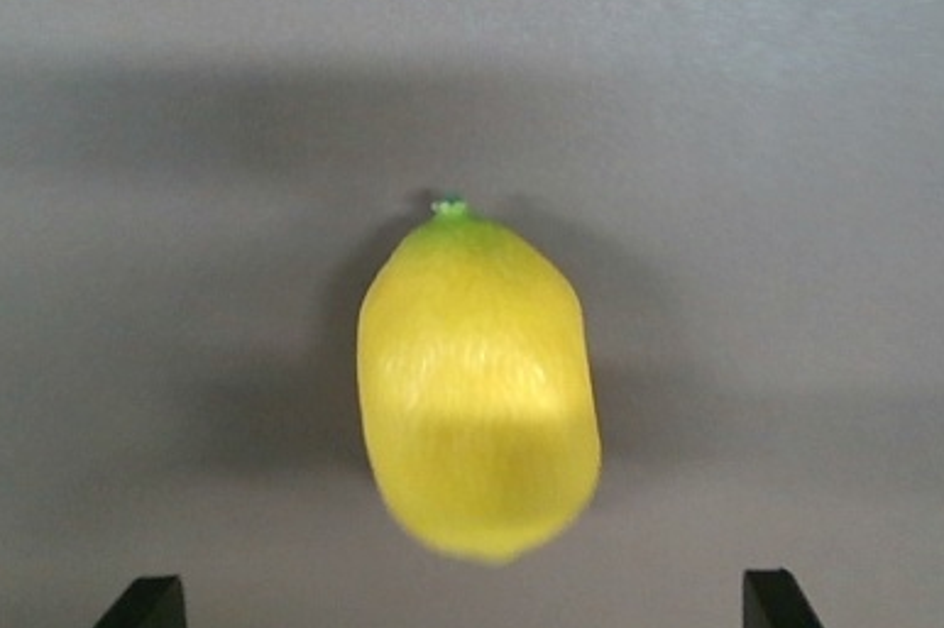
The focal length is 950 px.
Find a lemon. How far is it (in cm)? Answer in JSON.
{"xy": [470, 357], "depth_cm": 21.1}
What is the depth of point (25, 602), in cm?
28.6
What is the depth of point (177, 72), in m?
0.251
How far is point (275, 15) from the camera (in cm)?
24.8
